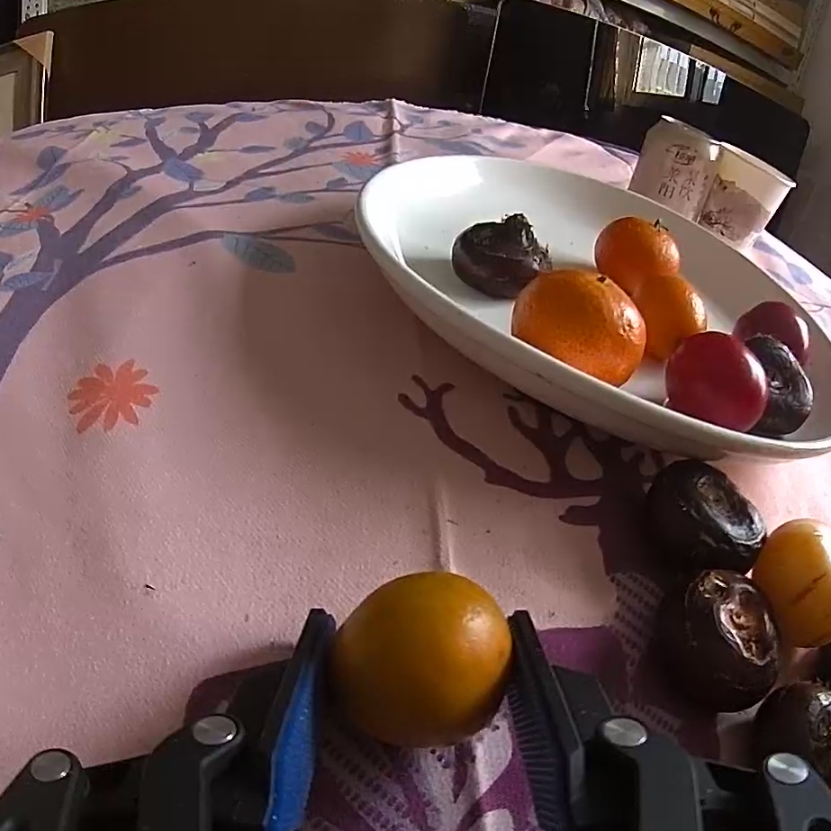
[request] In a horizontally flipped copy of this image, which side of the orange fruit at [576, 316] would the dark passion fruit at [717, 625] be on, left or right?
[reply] left
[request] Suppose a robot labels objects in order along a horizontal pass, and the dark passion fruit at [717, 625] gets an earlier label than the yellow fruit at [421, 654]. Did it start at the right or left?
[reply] right
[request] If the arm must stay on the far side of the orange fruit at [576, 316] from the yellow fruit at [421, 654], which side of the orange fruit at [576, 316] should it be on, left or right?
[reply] right
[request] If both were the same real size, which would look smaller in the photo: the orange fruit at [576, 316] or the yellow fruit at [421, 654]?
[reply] the orange fruit
